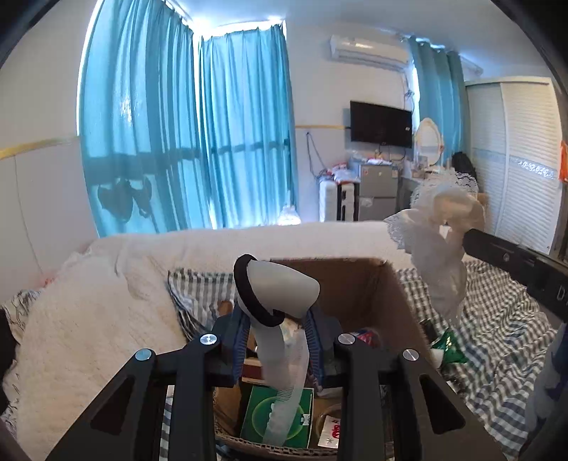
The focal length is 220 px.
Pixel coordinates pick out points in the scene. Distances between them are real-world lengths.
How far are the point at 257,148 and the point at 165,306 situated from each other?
6.558 feet

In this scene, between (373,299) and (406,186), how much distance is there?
79.46 inches

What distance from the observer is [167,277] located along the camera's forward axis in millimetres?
421

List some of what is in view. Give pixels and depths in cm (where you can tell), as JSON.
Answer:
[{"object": "open cardboard box", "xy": [359, 284], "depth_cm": 33.3}, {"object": "white fluffy blanket", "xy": [89, 319]}, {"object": "green packet", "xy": [447, 348]}, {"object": "green carton", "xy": [255, 418], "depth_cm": 18.2}, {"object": "white tube", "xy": [280, 284], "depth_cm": 9.6}]

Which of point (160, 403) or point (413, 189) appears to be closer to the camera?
point (160, 403)

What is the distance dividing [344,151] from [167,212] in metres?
1.68

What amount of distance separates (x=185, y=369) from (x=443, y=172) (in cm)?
257.9

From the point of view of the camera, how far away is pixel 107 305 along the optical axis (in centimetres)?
28.2

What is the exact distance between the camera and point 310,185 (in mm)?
2104

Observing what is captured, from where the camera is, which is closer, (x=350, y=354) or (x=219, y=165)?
(x=350, y=354)

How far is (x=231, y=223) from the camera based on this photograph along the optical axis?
7.776 ft

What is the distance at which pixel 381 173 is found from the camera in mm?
1671

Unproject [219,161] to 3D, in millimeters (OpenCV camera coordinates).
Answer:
(-579, -828, 2082)

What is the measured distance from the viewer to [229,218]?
92.71 inches

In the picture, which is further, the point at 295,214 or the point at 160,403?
the point at 295,214

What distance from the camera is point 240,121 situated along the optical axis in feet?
6.33

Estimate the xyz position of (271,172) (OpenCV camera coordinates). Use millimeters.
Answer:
(-44, -713, 2143)

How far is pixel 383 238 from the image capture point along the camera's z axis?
550mm
